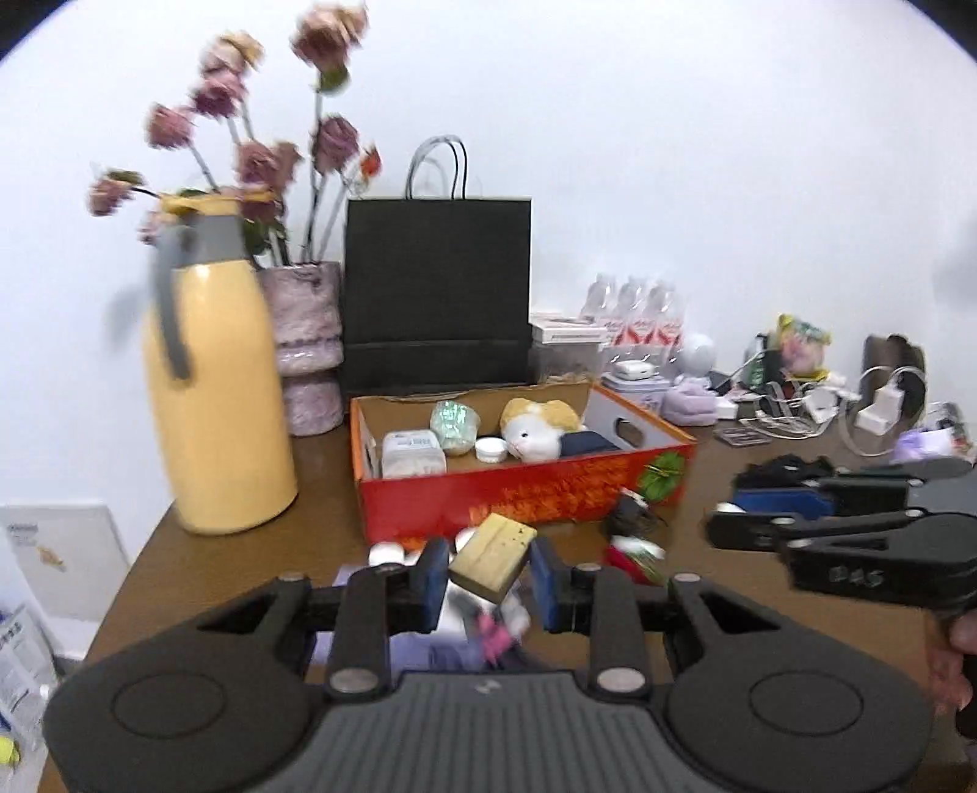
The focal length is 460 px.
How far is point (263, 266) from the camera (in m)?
0.508
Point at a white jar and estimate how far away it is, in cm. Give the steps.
Position in the image: (413, 453)
Edge pixels: (381, 456), (443, 450)
Size in the image = √((443 − 381)² + (456 − 450)²) = 62 px
Actual size ≈ 6.4 cm
Depth = focal length × actual size / size in the image = 460 × 6.4 / 62 = 47.5 cm
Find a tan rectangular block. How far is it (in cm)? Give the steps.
Position in the image: (493, 554)
Edge pixels: (466, 543), (522, 571)
Size in the image = √((522 − 466)² + (571 − 543)²) = 63 px
Actual size ≈ 2.2 cm
Depth = focal length × actual size / size in the image = 460 × 2.2 / 63 = 16.1 cm
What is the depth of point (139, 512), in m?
0.677
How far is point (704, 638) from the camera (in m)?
0.068
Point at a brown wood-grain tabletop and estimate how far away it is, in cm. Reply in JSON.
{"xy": [318, 488], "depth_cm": 46.6}
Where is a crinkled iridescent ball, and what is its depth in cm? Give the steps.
Position in the image: (453, 423)
Edge pixels: (430, 421), (477, 434)
Size in the image = √((477 − 430)² + (434 − 421)²) = 49 px
Actual size ≈ 5.7 cm
Depth = focal length × actual size / size in the image = 460 × 5.7 / 49 = 53.5 cm
